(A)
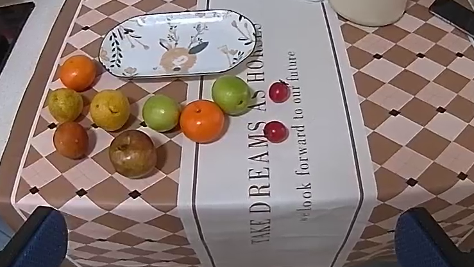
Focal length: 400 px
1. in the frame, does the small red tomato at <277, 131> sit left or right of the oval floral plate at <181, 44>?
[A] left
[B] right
B
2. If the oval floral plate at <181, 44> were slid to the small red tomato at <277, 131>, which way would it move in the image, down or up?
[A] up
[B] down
B
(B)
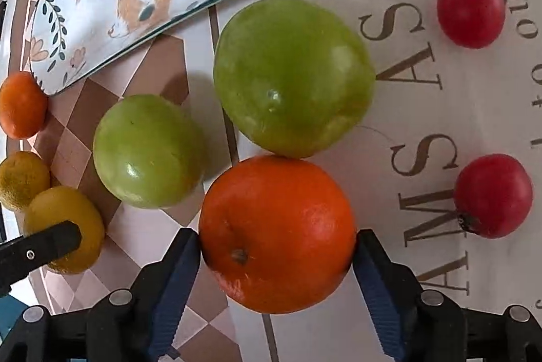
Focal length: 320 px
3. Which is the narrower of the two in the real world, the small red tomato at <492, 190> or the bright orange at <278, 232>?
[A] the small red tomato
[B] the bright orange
A
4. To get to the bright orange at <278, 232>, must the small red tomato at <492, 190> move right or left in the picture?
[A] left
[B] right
A
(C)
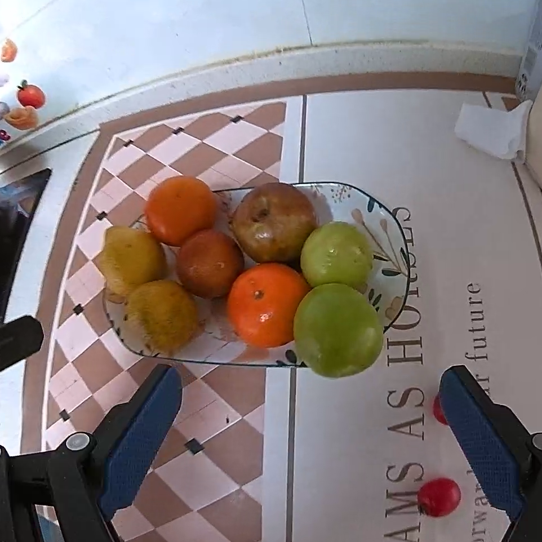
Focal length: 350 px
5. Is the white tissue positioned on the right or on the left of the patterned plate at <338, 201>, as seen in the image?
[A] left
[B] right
B
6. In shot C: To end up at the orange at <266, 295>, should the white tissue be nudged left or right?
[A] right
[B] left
B
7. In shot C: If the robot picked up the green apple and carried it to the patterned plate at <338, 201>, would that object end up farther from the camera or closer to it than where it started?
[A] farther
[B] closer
A
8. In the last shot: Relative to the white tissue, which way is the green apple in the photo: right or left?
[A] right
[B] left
B
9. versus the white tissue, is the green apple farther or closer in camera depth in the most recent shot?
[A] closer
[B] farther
A
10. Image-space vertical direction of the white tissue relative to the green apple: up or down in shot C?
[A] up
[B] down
A
